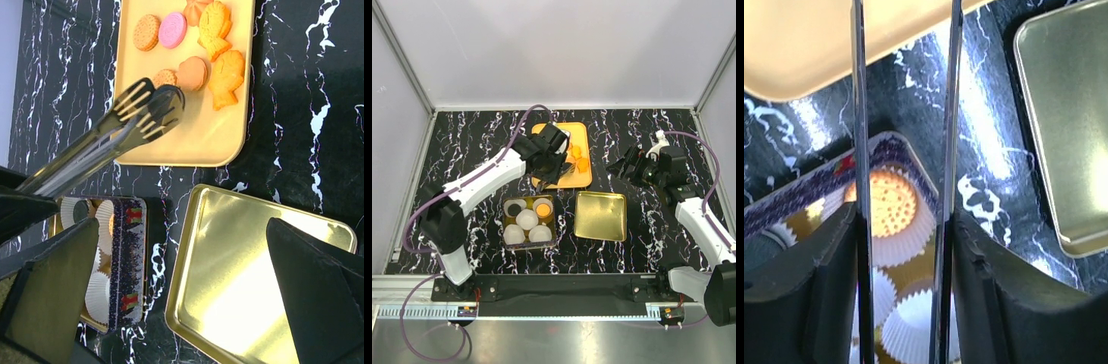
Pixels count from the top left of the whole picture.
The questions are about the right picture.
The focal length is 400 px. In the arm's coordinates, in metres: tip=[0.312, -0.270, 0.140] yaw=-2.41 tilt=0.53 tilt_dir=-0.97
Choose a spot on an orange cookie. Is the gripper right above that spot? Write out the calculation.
Orange cookie: pixel (890, 203)
Going straight down, the gripper lands at: (894, 124)
Error right in the image: about -0.004 m
Error up in the image: about -0.050 m
Image right, in the arm's axes = (cos(yaw), sin(yaw)) = (cos(-2.41), sin(-2.41)) = (-0.744, -0.668)
Image up, in the arm's axes = (-sin(yaw), cos(yaw)) = (0.668, -0.744)
Move = error right * image right + error up * image up = -0.004 * (-0.744, -0.668) + (-0.050) * (0.668, -0.744) = (-0.030, 0.040) m
Target = tip + move = (0.312, -0.270) + (-0.030, 0.040) = (0.282, -0.230) m
Length of the move = sqrt((-0.030)^2 + 0.040^2) = 0.050 m
Lined up (within 0.02 m)? 0.050 >= 0.02, so no
